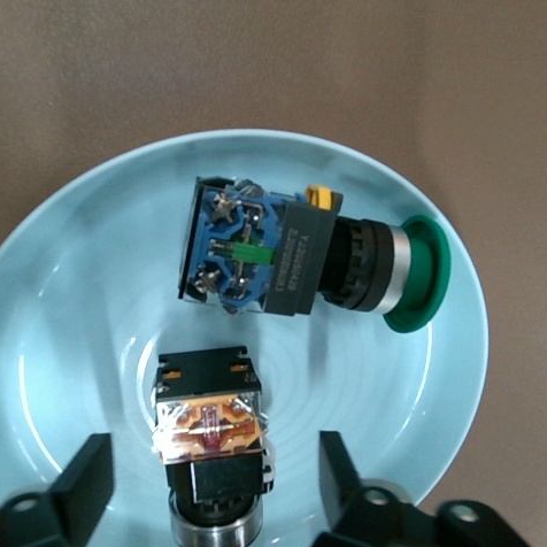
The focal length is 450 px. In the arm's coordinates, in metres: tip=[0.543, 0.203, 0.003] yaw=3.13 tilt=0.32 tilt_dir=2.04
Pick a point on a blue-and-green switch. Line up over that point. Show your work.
Blue-and-green switch: pixel (264, 246)
Spot straight below the gripper: (216, 449)
Gap right in the image ≈ 0.016 m
Gap up in the image ≈ 0.080 m
Image right, in the arm's axes = (cos(yaw), sin(yaw)) = (cos(3.13), sin(3.13)) = (-1.000, 0.012)
Image up, in the arm's axes = (-sin(yaw), cos(yaw)) = (-0.012, -1.000)
Move = gap right × image right + gap up × image up = 0.016 × (-1.000, 0.012) + 0.080 × (-0.012, -1.000) = (-0.017, -0.080) m
New position = tip + move = (0.543, 0.203) + (-0.017, -0.080) = (0.526, 0.123) m
Length of the move = √((-0.017)² + (-0.080)²) = 0.082 m
Lined up before moving (within 0.02 m)? 0.082 ≥ 0.02, so no
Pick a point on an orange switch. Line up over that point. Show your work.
Orange switch: pixel (209, 441)
Spot straight below the gripper: (216, 449)
Gap right in the image ≈ -0.002 m
Gap up in the image ≈ 0.018 m
Image right, in the arm's axes = (cos(yaw), sin(yaw)) = (cos(3.13), sin(3.13)) = (-1.000, 0.012)
Image up, in the arm's axes = (-sin(yaw), cos(yaw)) = (-0.012, -1.000)
Move = gap right × image right + gap up × image up = -0.002 × (-1.000, 0.012) + 0.018 × (-0.012, -1.000) = (0.002, -0.018) m
New position = tip + move = (0.543, 0.203) + (0.002, -0.018) = (0.545, 0.185) m
Length of the move = √(0.002² + (-0.018)²) = 0.018 m
Lined up before moving (within 0.02 m)? 0.018 < 0.02, so yes
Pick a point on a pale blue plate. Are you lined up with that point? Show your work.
Pale blue plate: pixel (47, 346)
Spot straight below the gripper: (216, 449)
Gap right in the image ≈ -0.054 m
Gap up in the image ≈ 0.042 m
Image right, in the arm's axes = (cos(yaw), sin(yaw)) = (cos(3.13), sin(3.13)) = (-1.000, 0.012)
Image up, in the arm's axes = (-sin(yaw), cos(yaw)) = (-0.012, -1.000)
Move = gap right × image right + gap up × image up = -0.054 × (-1.000, 0.012) + 0.042 × (-0.012, -1.000) = (0.053, -0.043) m
New position = tip + move = (0.543, 0.203) + (0.053, -0.043) = (0.596, 0.160) m
Length of the move = √(0.053² + (-0.043)²) = 0.068 m
Lined up (within 0.02 m)? 0.068 ≥ 0.02, so no
